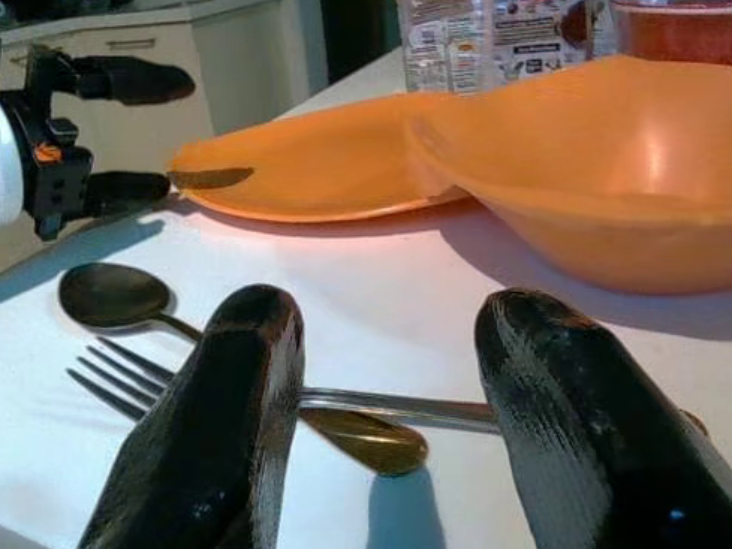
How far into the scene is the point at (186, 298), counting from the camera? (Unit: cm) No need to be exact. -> 26 cm
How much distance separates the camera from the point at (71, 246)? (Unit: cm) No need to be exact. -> 32 cm
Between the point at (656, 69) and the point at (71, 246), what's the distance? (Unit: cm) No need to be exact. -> 32 cm
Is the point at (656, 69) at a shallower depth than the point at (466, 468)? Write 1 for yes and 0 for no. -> 0
